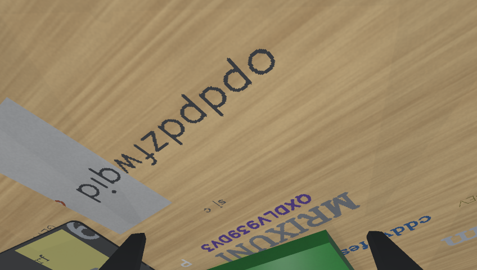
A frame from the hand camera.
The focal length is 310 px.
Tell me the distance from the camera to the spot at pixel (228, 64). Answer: Depth: 0.078 m.
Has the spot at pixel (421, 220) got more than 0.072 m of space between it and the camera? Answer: Yep
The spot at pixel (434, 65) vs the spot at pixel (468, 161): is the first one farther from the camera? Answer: Nope
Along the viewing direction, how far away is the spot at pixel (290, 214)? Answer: Roughly 0.118 m from the viewpoint.
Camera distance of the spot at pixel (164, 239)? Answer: About 0.125 m from the camera.
